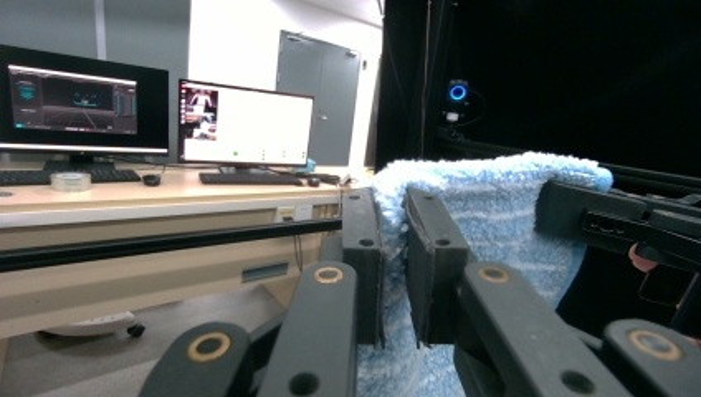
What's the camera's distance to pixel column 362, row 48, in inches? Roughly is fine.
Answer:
Depth: 185 in.
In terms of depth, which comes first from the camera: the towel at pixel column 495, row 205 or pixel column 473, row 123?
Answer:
The towel at pixel column 495, row 205 is closer.
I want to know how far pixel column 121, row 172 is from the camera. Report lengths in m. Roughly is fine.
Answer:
Its depth is about 1.37 m.
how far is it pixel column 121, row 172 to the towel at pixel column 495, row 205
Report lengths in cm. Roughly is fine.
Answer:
That's roughly 154 cm.
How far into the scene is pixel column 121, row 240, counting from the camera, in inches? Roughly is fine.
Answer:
Roughly 35 in.
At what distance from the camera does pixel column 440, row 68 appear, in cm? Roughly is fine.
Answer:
I'd estimate 134 cm.
